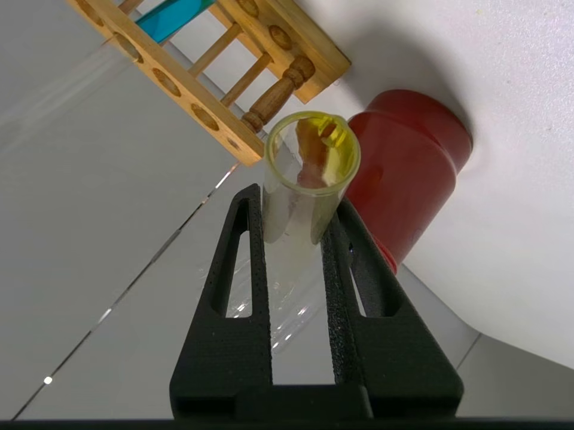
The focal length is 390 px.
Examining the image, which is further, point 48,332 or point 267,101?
point 48,332

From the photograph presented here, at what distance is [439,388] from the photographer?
0.224 ft

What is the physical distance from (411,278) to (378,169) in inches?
13.73

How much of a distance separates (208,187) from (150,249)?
9.4cm

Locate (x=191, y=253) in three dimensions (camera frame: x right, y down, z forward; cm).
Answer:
(-10.8, 4.3, 42.7)

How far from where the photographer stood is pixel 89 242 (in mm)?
393

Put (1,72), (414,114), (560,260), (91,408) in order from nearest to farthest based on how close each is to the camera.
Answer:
(414,114) < (560,260) < (1,72) < (91,408)

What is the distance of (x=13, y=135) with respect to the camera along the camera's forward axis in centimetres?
36.7

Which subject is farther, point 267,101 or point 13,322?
point 13,322

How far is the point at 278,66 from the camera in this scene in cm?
27.5

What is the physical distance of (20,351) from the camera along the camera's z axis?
0.38 m

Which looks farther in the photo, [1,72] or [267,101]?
[1,72]

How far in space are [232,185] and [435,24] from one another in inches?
11.58

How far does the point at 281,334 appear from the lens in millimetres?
465

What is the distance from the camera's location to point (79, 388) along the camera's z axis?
1.296 feet

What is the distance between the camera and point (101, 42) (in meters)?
0.39

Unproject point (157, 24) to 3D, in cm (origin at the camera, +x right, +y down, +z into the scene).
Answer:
(-7.6, -11.2, 21.9)

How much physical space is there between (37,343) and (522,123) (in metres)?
0.45

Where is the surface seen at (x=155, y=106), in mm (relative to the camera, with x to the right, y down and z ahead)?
(-144, -119, 410)

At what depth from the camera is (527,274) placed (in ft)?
1.05

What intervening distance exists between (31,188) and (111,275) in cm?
12.1

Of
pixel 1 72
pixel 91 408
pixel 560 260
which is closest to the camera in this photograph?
pixel 560 260

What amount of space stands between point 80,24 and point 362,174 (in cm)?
35.6
